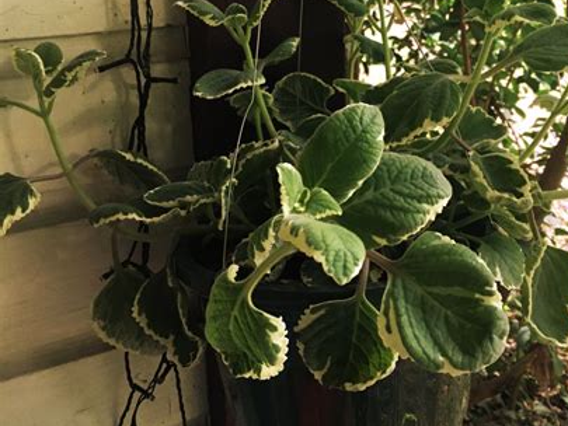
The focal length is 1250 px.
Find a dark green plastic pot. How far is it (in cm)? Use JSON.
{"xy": [340, 415], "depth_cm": 102.5}
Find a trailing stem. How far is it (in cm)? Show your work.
Position in the image: (466, 95)
Edge pixels: (431, 153), (495, 34)
Size in pixels = sqrt((495 - 431)**2 + (153 - 34)**2) = 135 px
Actual size ~ 11.2 cm
Depth = focal length * actual size / size in pixels = 1250 * 11.2 / 135 = 103.7 cm
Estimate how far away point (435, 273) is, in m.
0.887
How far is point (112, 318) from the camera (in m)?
1.078
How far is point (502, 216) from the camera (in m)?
1.023
